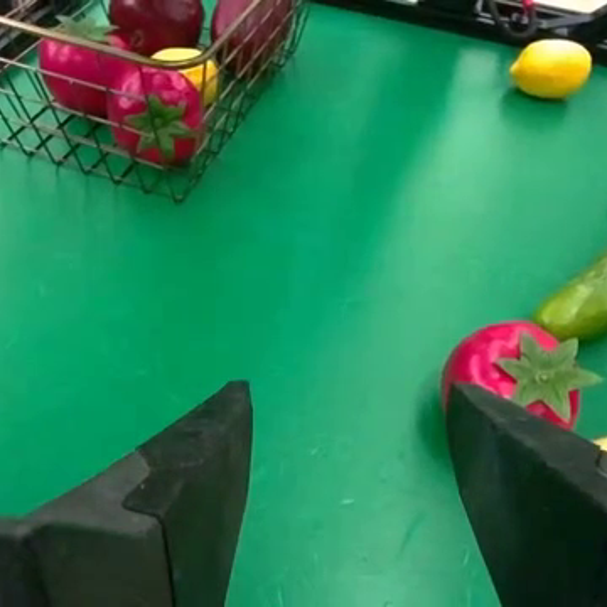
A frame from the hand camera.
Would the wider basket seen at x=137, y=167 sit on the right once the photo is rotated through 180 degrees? Yes.
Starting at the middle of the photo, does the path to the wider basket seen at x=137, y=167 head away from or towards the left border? Towards.
